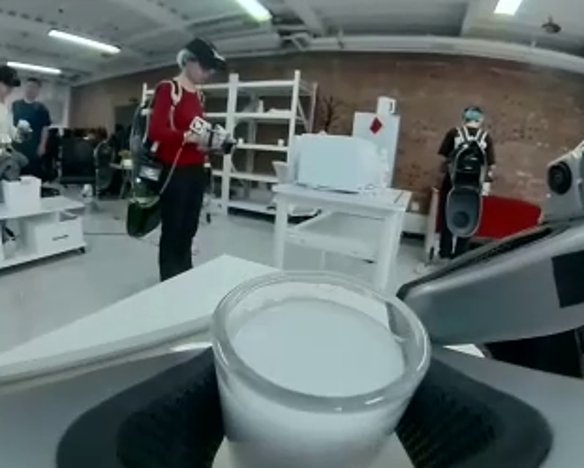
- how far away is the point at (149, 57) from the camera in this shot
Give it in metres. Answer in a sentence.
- The point at (149, 57) is at a depth of 4.63 m.
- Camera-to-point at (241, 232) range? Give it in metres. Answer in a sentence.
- The image puts the point at (241, 232) at a depth of 3.36 m.
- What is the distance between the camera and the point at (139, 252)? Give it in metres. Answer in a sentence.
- The image puts the point at (139, 252) at a depth of 2.41 m.
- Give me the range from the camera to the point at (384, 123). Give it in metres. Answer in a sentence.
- The depth of the point at (384, 123) is 3.04 m.
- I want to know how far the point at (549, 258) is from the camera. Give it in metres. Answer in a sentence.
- Along the camera's viewing axis, the point at (549, 258) is 0.08 m out.
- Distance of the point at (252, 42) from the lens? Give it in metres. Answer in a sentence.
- Seen from the camera, the point at (252, 42) lies at a depth of 3.66 m.
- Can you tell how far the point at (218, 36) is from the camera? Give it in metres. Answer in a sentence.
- Looking through the camera, the point at (218, 36) is about 3.68 m away.
